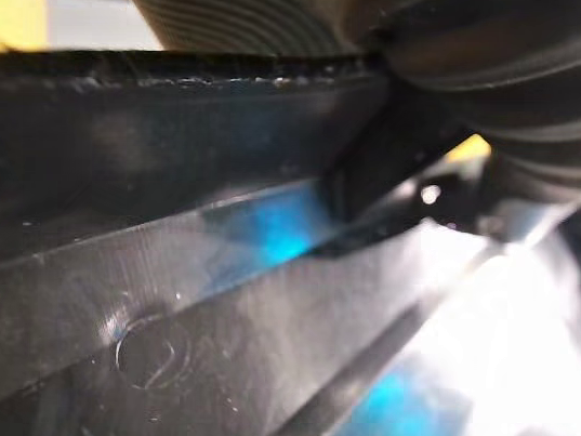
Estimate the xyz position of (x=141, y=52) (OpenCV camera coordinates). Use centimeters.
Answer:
(-2.0, -2.2, 4.7)

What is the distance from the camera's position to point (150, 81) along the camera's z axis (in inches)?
1.82

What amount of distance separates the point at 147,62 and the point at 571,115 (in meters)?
0.061

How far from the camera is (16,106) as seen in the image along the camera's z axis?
0.042 metres

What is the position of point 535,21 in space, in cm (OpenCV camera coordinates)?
(3.5, -2.8, 4.7)

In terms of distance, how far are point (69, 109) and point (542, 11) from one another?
0.066 m

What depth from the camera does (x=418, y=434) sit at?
3.44 inches

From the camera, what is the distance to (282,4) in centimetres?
7.3

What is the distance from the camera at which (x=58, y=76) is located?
4.1 centimetres

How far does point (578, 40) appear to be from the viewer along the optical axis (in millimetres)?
41

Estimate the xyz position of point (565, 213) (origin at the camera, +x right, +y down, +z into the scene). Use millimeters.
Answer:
(62, -1, 71)

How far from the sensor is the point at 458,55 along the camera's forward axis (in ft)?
0.213

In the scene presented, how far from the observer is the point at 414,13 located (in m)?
0.071

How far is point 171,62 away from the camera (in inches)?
1.86
